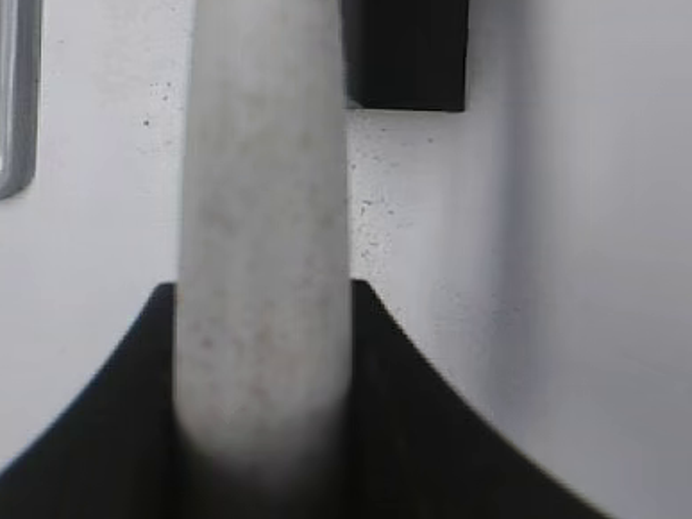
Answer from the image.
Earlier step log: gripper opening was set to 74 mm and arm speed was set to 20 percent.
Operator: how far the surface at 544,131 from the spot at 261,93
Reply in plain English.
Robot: Close to 19.1 cm.
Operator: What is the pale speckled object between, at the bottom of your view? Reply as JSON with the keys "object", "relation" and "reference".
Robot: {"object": "pale speckled object", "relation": "between", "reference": "black gripper fingers"}
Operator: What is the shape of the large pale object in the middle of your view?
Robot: long, with a rounded end
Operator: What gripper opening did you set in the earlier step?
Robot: 74 mm
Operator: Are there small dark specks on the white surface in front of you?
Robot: Yes, there are.
